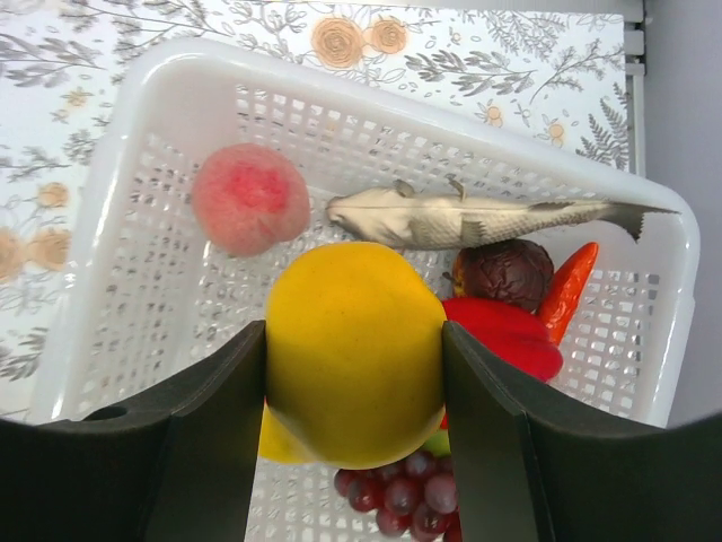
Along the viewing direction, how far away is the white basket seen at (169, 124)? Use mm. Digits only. 238
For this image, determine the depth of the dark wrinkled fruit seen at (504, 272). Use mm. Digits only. 295
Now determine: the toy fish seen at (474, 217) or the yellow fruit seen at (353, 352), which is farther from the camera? toy fish
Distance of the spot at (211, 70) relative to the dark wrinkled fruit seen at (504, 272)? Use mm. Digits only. 213
